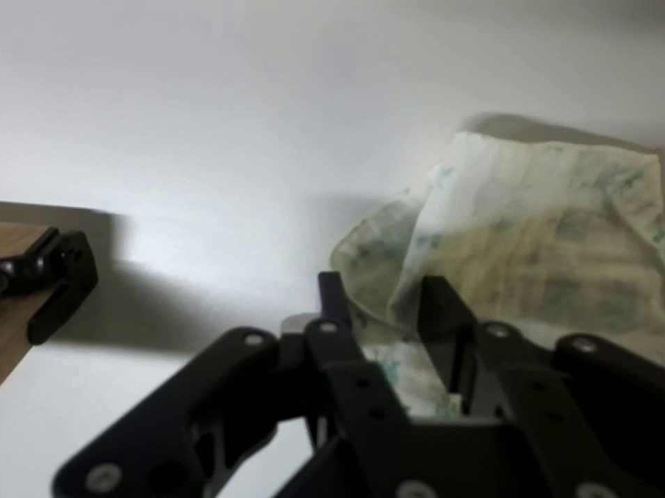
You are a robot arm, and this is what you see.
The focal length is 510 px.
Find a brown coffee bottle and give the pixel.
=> not in the image
Give me the depth of the point at 582,290. Roughly is fine.
=> 0.19 metres
